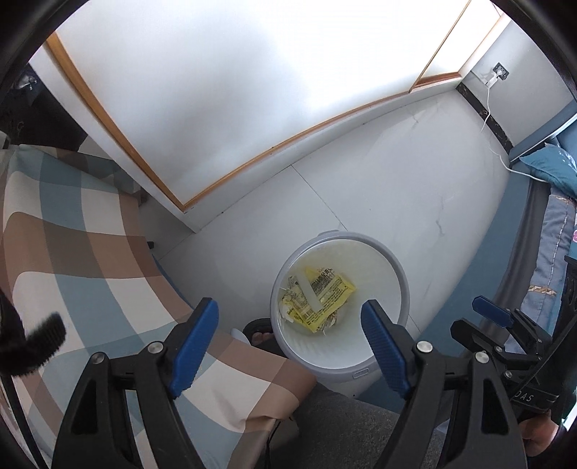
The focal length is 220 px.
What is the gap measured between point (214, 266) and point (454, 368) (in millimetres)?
496

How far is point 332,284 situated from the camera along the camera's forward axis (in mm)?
465

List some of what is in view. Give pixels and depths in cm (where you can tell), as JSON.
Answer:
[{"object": "white strip", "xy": [309, 293], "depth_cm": 46.3}, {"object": "pillow", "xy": [548, 169]}, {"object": "wall socket", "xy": [500, 71]}, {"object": "round grey-rimmed white bin", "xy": [382, 274], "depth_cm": 32.8}, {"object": "grey trouser leg", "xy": [342, 425], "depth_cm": 15.9}, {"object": "checked brown-and-blue cover", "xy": [73, 253]}]

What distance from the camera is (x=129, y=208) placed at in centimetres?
24.9

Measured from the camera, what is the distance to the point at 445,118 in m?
0.685

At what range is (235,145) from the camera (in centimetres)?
33.7

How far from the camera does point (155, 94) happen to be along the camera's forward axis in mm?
155

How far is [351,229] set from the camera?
0.540 metres

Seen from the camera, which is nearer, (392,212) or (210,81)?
(210,81)

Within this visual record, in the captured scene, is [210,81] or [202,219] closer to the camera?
[210,81]

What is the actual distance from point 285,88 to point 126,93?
230 millimetres

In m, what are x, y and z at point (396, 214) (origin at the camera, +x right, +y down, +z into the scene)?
(0.302, -0.087, 0.559)

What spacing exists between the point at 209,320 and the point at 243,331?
1.302 feet

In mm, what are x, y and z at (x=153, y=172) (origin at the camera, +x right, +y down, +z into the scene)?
(-182, -101, 250)

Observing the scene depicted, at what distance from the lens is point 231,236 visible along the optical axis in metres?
0.510

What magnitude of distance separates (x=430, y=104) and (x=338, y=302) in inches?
37.55

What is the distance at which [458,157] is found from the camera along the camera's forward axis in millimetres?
640
